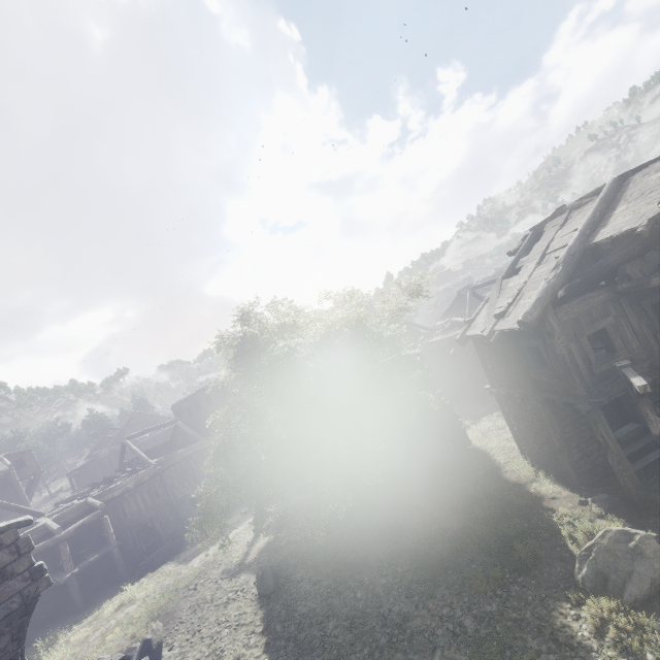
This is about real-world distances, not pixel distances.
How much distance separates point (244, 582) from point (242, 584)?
4.8 inches

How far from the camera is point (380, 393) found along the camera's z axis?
41.9 ft

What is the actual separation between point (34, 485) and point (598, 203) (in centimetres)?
5053

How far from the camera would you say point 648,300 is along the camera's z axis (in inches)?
416

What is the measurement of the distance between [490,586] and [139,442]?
139 feet

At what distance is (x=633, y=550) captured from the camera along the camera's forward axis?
26.6 feet

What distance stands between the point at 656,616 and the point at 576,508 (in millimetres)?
4122

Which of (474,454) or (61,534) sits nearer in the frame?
(474,454)

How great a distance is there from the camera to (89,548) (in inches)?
807

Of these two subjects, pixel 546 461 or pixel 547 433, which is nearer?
pixel 547 433

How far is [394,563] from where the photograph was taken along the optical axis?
39.9 feet

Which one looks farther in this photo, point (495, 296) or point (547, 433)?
point (495, 296)

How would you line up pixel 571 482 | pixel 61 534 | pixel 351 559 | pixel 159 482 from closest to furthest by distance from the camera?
pixel 571 482 → pixel 351 559 → pixel 61 534 → pixel 159 482

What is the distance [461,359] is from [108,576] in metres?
30.7

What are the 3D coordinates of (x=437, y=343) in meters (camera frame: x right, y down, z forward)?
(10.13, 1.31, 31.03)

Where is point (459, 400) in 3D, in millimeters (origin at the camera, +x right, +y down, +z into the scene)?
(11380, 6211, 29016)

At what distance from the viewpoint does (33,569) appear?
9750 millimetres

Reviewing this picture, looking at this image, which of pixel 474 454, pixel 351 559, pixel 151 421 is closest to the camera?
pixel 351 559

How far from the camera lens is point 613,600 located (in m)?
7.87

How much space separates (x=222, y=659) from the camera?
1092cm

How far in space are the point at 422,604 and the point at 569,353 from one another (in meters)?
9.00

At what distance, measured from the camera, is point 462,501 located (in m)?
14.5

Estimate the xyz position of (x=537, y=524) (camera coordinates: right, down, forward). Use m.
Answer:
(7.16, 6.70, 11.37)
